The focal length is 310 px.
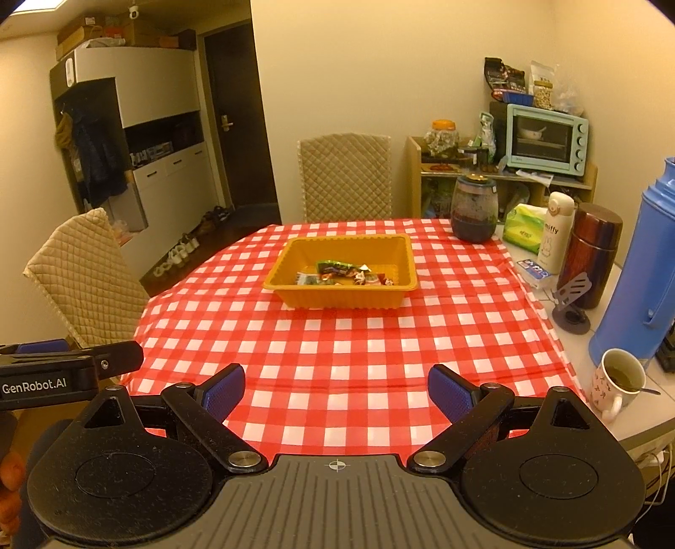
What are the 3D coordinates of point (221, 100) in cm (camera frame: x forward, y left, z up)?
(287.4, 128.4, 213.8)

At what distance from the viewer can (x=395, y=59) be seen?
4.165ft

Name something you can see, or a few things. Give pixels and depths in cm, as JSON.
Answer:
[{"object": "orange tray", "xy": [295, 292], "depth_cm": 58.0}]

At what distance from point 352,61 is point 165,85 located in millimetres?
2037

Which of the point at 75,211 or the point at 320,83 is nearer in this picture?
the point at 320,83

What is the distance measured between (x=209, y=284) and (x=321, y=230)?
368mm

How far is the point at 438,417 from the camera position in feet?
1.280

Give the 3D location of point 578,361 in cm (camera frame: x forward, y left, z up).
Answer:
(41.9, -41.9, -12.0)

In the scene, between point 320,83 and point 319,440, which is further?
point 320,83

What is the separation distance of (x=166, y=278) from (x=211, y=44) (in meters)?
2.612

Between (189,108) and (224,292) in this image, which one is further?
(189,108)

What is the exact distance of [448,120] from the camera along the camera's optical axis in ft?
4.271

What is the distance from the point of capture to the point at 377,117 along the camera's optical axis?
1.459 metres

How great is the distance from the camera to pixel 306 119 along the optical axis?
1.506 m

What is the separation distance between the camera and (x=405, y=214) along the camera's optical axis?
171.0 centimetres

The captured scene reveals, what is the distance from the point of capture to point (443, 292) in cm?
61.9

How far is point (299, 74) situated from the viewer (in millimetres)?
1369

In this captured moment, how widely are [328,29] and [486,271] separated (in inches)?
57.96
